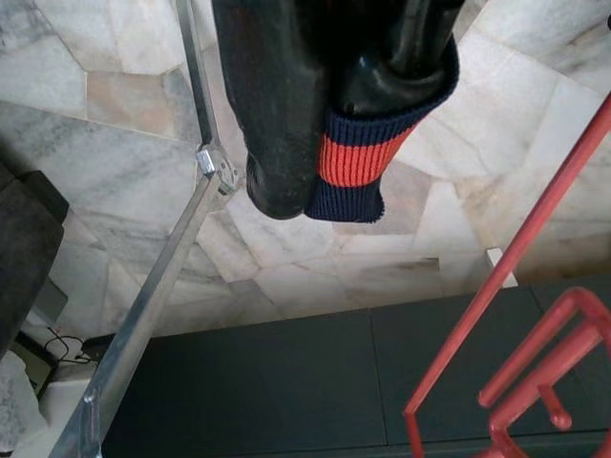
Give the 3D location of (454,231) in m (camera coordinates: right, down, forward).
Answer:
(0.402, -0.008, 1.039)

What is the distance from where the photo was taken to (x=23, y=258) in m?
0.839

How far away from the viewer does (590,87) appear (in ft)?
2.529

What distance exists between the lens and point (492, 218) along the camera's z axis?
1.006 meters

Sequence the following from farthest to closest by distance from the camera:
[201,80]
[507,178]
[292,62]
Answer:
[507,178]
[201,80]
[292,62]

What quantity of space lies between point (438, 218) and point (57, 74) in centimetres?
93.1

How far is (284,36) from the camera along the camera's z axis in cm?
8.2

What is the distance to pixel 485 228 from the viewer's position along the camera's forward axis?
40.46 inches

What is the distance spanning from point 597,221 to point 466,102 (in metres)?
0.532

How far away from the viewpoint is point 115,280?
121.1cm

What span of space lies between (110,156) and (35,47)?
0.823 feet

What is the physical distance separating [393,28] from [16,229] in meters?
0.992

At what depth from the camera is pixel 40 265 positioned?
0.876 meters

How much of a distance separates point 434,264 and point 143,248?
847 millimetres

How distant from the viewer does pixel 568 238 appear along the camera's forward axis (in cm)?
104.5

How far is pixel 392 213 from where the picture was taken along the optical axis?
100.3cm

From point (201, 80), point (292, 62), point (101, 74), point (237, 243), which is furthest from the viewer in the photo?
point (237, 243)

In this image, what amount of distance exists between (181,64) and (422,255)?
0.780m

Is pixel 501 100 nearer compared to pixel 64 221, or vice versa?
pixel 501 100

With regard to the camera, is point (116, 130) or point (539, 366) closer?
point (539, 366)

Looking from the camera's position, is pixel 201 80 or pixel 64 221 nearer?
pixel 201 80

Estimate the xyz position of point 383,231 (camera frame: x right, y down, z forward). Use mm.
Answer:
(210, -8, 1046)

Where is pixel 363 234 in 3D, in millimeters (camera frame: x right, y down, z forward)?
(156, 0, 1054)
